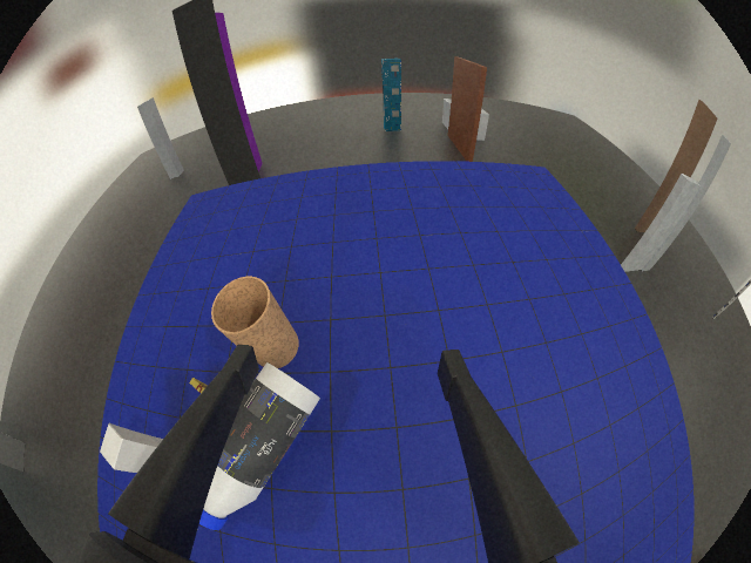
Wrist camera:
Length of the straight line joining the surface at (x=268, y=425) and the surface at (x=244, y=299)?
0.10 m.
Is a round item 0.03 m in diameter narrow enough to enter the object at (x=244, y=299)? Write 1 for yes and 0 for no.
1
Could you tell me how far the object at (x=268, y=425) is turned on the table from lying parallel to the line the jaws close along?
62°.
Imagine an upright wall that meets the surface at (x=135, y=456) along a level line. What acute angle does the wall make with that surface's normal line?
90°.
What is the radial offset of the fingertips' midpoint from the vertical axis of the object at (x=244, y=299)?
0.09 m.
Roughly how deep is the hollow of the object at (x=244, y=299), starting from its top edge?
0.07 m.
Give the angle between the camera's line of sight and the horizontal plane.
53°.
